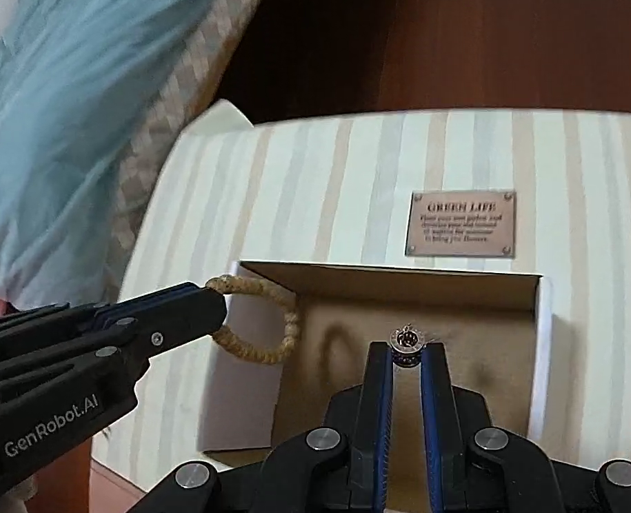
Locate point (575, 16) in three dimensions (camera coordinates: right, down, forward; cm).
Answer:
(60.2, -59.5, 77.1)

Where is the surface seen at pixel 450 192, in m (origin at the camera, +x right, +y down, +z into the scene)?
(0.093, -0.045, 0.282)

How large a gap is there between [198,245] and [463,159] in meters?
0.24

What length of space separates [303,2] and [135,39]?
995 millimetres

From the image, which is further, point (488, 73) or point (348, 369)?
point (488, 73)

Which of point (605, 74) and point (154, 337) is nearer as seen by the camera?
point (154, 337)

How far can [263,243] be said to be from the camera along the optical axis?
1.139ft

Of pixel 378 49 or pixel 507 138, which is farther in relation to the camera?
pixel 378 49

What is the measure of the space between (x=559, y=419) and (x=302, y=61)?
114.3 cm

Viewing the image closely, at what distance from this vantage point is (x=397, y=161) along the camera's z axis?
1.023ft

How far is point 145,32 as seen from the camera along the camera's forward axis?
1.533ft

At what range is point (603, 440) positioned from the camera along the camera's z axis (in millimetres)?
185

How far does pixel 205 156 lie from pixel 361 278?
265 mm

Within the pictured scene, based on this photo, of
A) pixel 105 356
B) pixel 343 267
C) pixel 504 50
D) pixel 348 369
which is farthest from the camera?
pixel 504 50

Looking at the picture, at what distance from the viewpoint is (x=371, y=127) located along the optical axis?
1.096 ft

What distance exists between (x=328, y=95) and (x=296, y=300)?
0.84 m

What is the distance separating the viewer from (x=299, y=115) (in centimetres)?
104.4

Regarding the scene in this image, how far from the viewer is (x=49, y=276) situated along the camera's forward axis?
409 mm

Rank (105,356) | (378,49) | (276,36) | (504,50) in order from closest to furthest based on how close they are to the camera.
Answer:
(105,356), (504,50), (378,49), (276,36)

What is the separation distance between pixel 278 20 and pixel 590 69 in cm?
99.3

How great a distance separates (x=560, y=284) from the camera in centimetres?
22.7

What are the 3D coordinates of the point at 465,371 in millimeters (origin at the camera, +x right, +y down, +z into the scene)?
(88, 70, 239)

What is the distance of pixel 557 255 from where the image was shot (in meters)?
0.23
